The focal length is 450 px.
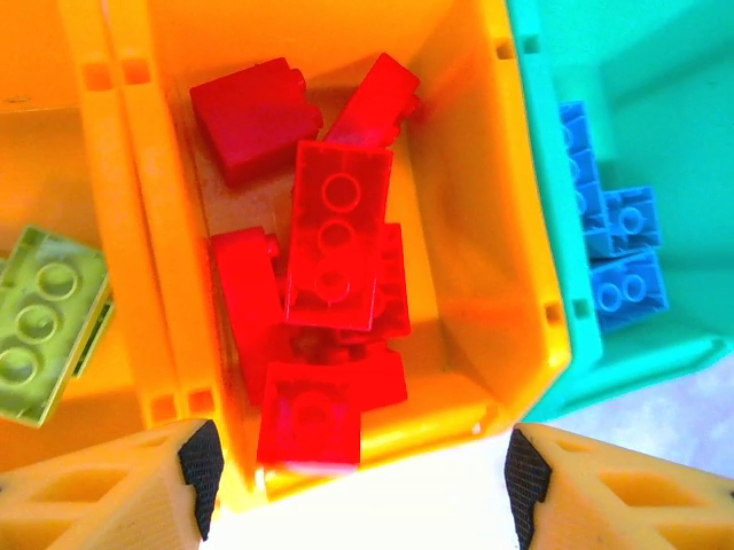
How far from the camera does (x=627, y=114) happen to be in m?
0.24

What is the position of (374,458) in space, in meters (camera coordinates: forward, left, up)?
(0.174, -0.006, -0.070)

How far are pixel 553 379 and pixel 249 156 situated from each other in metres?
0.14

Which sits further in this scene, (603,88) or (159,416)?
(603,88)

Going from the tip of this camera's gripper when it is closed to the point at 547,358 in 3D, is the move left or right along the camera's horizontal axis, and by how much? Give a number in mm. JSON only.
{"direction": "right", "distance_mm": 61}

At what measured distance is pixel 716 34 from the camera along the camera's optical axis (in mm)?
190

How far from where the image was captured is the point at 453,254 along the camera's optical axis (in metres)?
0.19

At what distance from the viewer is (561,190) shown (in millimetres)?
149

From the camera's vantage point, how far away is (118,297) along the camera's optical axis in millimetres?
116

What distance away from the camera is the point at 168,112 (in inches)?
4.82

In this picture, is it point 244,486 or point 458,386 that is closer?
point 244,486

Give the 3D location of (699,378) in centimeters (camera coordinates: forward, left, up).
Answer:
(26.4, -20.1, -5.9)

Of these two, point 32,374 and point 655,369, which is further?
point 655,369

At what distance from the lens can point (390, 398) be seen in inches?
7.09

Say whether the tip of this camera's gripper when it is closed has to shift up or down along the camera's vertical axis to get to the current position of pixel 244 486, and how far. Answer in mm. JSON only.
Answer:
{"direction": "down", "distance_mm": 32}

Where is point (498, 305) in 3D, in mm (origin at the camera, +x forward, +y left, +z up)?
(169, -52, -10)

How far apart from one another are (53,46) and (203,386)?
0.374 feet

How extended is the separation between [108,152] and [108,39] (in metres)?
0.03

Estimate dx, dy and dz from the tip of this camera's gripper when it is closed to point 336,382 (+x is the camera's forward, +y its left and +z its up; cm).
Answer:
(5.7, 0.8, 0.0)

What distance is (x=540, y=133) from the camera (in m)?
0.15

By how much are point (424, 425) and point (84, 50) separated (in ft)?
0.53

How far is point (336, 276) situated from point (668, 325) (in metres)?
0.17

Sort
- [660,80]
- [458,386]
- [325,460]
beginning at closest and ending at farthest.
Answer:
[325,460] → [458,386] → [660,80]

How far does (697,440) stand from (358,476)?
0.21m

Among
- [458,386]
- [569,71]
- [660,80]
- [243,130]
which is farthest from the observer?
[569,71]

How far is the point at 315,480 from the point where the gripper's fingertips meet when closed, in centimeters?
8.5

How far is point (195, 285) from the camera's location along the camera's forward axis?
0.12 metres
